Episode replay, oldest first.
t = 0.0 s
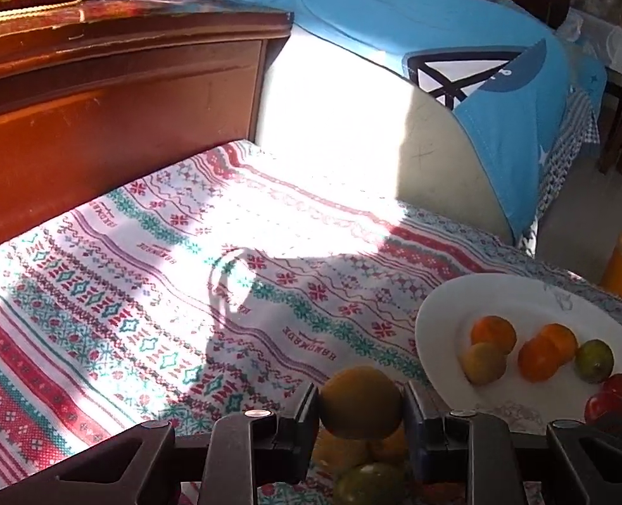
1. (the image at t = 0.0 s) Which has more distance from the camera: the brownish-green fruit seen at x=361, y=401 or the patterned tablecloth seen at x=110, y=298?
The patterned tablecloth.
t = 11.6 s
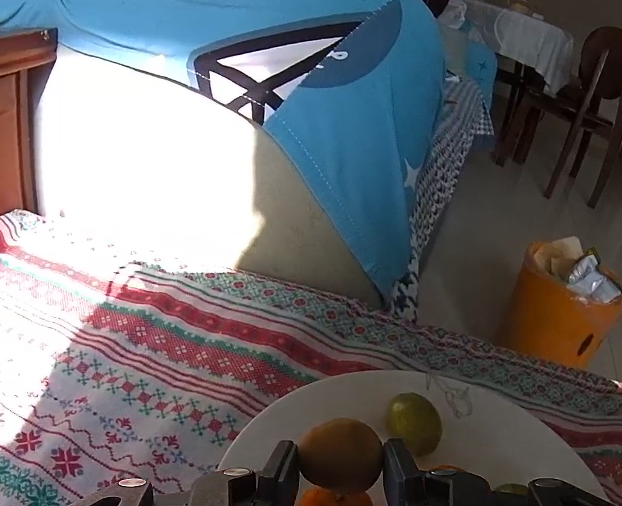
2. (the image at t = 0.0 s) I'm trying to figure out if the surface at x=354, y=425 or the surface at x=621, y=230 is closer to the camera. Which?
The surface at x=354, y=425.
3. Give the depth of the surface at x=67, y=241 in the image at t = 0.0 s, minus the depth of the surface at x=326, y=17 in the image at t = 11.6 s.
7.2 cm.
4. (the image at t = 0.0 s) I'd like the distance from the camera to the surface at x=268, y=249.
38.4 cm.
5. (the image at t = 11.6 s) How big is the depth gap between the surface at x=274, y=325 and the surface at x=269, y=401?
4.2 cm.
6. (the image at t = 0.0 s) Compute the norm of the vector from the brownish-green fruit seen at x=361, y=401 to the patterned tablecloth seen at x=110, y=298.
21.7 cm.
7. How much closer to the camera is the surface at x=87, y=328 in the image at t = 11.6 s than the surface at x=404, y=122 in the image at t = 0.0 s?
18.6 cm.
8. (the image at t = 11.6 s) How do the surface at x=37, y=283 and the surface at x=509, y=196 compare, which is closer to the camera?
The surface at x=37, y=283.
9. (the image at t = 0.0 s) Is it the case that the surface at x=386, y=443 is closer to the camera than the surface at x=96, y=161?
Yes.
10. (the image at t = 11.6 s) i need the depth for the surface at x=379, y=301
35.0 cm.
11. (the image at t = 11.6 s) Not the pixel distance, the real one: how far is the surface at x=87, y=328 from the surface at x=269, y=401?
12.4 cm.
